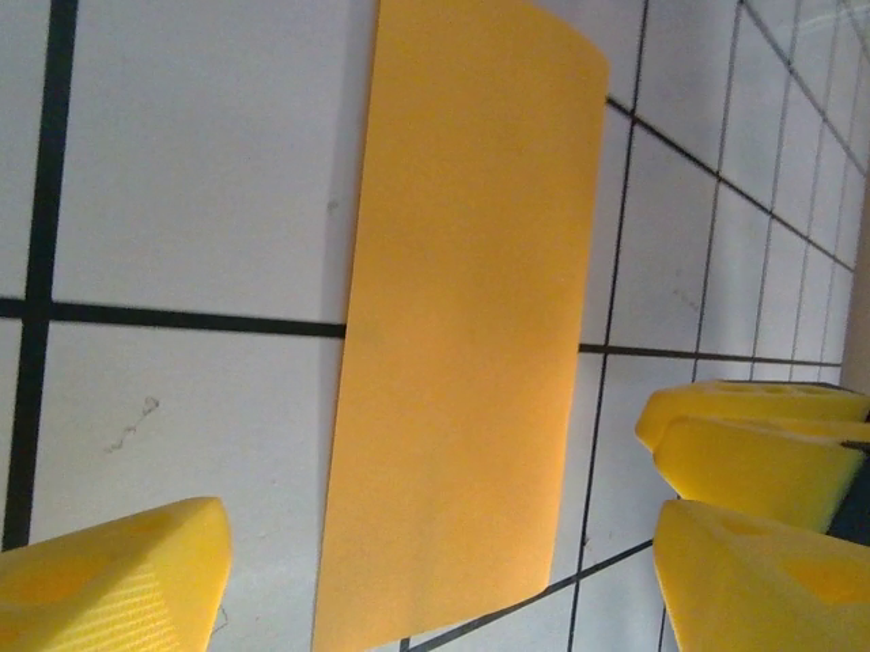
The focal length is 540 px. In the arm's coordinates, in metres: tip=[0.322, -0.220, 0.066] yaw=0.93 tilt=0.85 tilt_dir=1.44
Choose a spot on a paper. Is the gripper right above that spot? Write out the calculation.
Paper: pixel (462, 341)
Where the gripper would land: (285, 454)
Offset right in the picture ≈ 0.061 m
Offset up in the picture ≈ 0.023 m
Picture right, in the arm's axes = (cos(yaw), sin(yaw)) = (cos(0.93), sin(0.93)) = (0.598, 0.802)
Picture up, in the arm's axes = (-sin(yaw), cos(yaw)) = (-0.802, 0.598)
Move = offset right · picture right + offset up · picture up = 0.061 · (0.598, 0.802) + 0.023 · (-0.802, 0.598) = (0.018, 0.063) m
New position = tip + move = (0.322, -0.220) + (0.018, 0.063) = (0.340, -0.157) m
Length of the move = √(0.018² + 0.063²) = 0.066 m
Lined up (within 0.02 m)? 0.066 ≥ 0.02, so no
